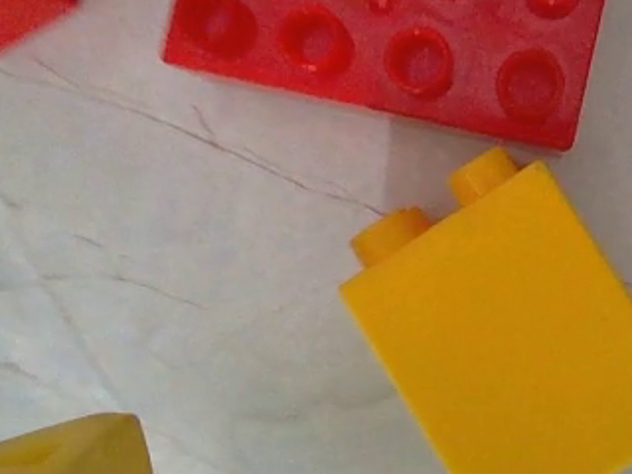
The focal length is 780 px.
Query: If the image is revealed gradually from the bottom up, which of the yellow brick @ (518, 346) or the red eight-stud brick @ (392, 10) appears last?
Result: the red eight-stud brick
Query: For someone standing across from the camera and looking straight back at it, is the yellow brick @ (518, 346) to the right or left of the red eight-stud brick @ (392, 10)?
Result: left
Query: To keep a tool well away from the red eight-stud brick @ (392, 10), on which side of the yellow brick @ (518, 346) should it wait, right or left in the image?
Result: right
